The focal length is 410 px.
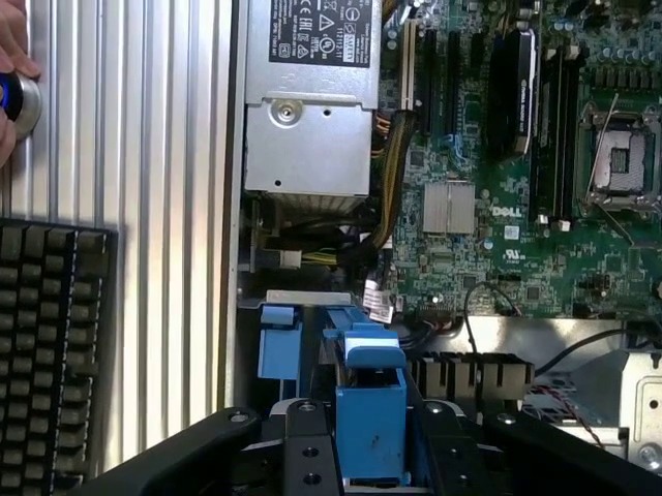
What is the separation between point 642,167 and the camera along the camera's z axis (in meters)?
0.362

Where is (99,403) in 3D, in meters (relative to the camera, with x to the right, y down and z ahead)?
(-0.207, 0.136, 0.362)

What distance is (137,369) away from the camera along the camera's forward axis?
37.4cm

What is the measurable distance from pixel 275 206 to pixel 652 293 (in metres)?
0.354

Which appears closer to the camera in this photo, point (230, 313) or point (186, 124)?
point (230, 313)

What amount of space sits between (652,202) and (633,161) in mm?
40

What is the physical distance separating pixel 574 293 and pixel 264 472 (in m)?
0.359

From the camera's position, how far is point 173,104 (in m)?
0.369

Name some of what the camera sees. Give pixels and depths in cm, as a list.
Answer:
- blue carrier (369,407): 11.3 cm
- black label (321,33): 20.2 cm
- keyboard (52,351): 33.2 cm

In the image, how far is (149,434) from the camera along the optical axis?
379 mm

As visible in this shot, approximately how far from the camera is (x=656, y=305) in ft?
1.208

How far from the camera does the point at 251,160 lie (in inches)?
8.03

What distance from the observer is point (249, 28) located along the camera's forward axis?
0.200m

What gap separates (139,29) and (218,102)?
0.319 feet

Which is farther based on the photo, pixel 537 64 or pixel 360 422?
pixel 537 64

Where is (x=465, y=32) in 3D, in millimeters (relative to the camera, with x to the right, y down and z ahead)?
(119, -194, 355)

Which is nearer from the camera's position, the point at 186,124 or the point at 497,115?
the point at 497,115

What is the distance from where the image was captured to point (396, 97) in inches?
13.75
